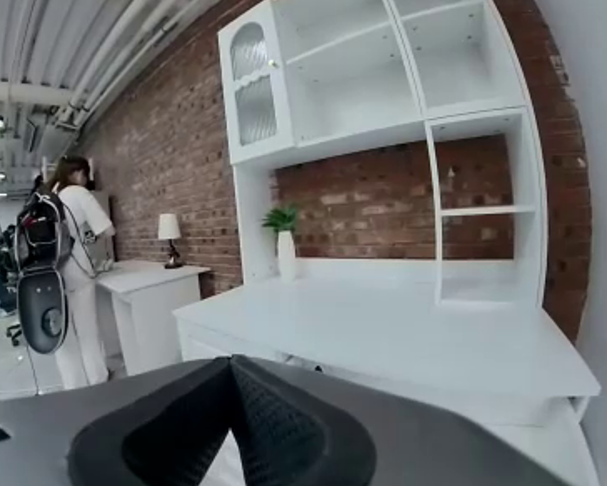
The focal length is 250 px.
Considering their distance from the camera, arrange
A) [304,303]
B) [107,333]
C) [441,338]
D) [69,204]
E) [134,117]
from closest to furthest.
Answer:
[441,338], [304,303], [69,204], [107,333], [134,117]

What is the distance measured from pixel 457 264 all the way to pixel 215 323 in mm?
844

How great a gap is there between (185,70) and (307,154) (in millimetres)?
1305

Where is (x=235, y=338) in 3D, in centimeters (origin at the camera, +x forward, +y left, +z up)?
(61.2, 16.5, -24.8)

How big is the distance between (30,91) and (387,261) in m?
3.76

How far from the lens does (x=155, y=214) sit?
1.79 meters

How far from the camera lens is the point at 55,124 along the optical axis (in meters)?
1.99

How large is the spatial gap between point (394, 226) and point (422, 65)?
618mm

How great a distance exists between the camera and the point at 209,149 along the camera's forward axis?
1443 mm

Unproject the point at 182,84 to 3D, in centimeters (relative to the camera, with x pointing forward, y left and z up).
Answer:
(147.7, 81.4, 116.3)

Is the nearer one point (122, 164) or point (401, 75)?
point (401, 75)

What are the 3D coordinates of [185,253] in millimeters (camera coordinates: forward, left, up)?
(1671, 837, -78)

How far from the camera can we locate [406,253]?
103.7 centimetres

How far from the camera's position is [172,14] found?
130.2 cm

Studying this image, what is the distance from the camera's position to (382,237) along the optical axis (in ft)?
3.51

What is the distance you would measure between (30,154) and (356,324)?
203.48 inches

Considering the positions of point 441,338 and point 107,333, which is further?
point 107,333

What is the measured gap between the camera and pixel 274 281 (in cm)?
108.7

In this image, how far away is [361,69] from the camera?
0.90 meters

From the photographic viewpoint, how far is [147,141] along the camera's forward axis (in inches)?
68.53

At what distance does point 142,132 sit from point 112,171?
75.6 centimetres

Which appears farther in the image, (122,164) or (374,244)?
(122,164)

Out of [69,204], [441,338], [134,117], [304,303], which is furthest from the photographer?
[134,117]
